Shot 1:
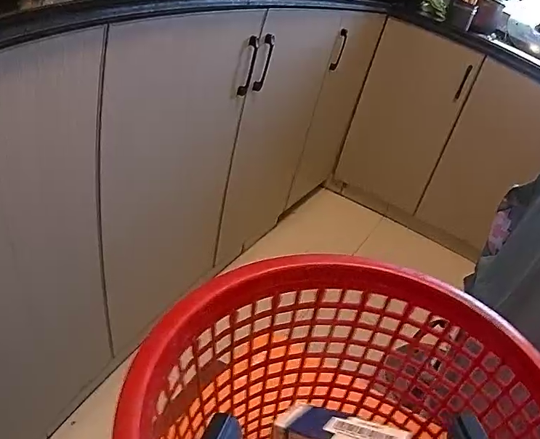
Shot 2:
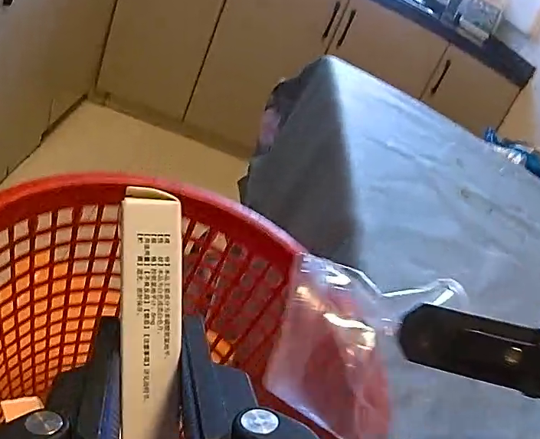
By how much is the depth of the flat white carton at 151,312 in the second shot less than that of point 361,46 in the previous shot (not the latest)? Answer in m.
1.225 m.

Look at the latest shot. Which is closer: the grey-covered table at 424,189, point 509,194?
The grey-covered table at 424,189.

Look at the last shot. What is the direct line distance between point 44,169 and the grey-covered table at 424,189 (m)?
1.156 m.

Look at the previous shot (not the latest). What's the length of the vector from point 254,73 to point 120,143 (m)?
0.352 m.

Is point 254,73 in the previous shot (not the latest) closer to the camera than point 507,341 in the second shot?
Nope.

